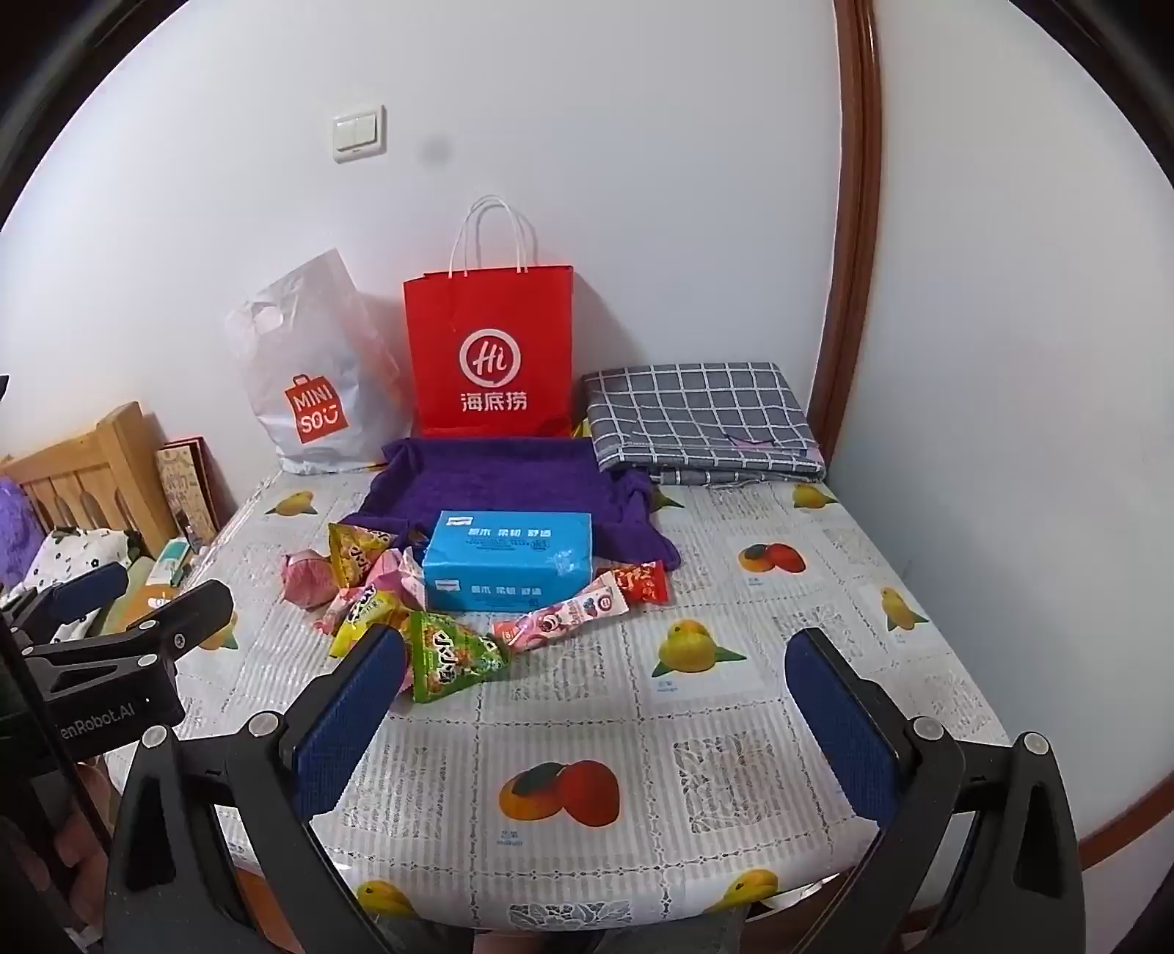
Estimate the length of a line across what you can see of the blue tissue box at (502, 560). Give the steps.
Actual size: about 15.3 cm
Edge pixels: (423, 559), (591, 563)
Size in pixels = sqrt((591 - 423)^2 + (563 - 559)^2) = 168 px
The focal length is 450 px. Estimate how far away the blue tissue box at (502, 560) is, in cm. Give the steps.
Distance from the camera = focal length * actual size / size in pixels = 450 * 15.3 / 168 = 41.0 cm
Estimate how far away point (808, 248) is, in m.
0.62
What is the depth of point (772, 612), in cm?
42.2
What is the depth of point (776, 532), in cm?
53.2
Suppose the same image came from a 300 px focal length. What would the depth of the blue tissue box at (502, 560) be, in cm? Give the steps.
Distance from the camera = focal length * actual size / size in pixels = 300 * 15.3 / 168 = 27.3 cm
